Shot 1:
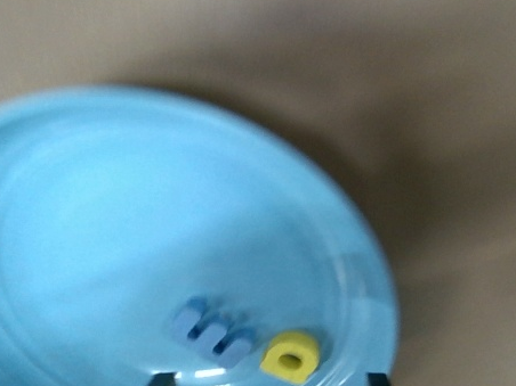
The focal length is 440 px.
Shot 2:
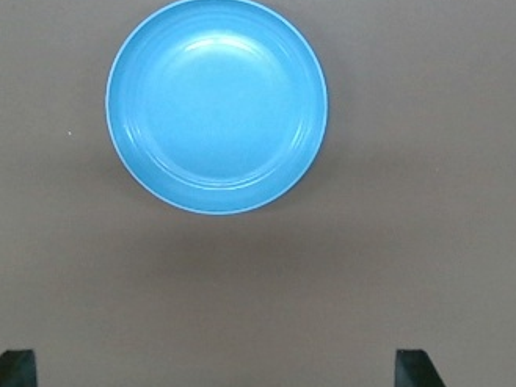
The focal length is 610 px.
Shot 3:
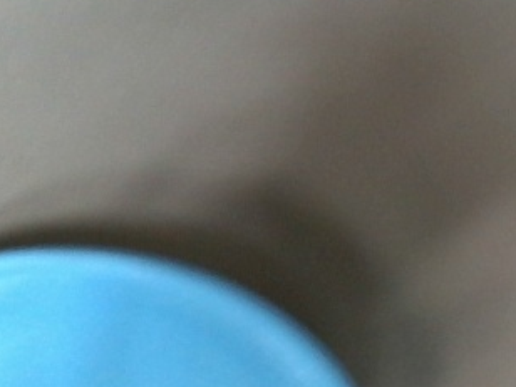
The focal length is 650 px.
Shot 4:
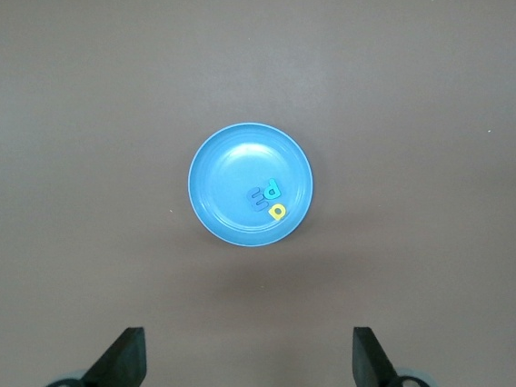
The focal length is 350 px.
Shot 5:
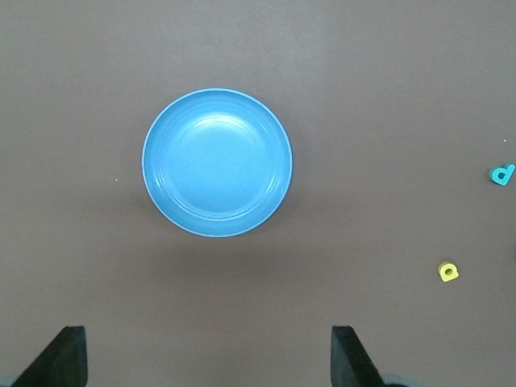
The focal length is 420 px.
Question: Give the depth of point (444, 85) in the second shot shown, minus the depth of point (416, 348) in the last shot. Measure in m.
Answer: -0.084 metres

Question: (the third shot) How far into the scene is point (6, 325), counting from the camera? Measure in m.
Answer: 0.229 metres

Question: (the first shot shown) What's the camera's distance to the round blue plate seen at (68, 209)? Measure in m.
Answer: 0.184 metres

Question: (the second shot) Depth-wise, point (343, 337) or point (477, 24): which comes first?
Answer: point (477, 24)

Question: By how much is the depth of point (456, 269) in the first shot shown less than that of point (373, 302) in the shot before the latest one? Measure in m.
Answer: 0.422 metres

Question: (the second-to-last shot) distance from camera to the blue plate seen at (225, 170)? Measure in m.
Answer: 0.573 metres

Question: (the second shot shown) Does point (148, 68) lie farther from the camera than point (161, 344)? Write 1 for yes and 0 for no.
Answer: 0

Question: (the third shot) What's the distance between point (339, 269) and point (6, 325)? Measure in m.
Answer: 0.113 metres

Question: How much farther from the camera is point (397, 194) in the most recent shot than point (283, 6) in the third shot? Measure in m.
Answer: 0.398 metres

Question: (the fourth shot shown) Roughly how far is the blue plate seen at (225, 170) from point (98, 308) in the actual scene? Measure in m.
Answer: 0.333 metres

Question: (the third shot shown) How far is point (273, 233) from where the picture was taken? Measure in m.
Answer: 0.218 metres

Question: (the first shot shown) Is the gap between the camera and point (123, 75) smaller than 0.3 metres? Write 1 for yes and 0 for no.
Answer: 1

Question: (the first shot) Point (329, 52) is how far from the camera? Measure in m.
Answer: 0.151 metres

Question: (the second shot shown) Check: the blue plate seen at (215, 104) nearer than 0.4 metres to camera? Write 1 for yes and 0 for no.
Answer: 0

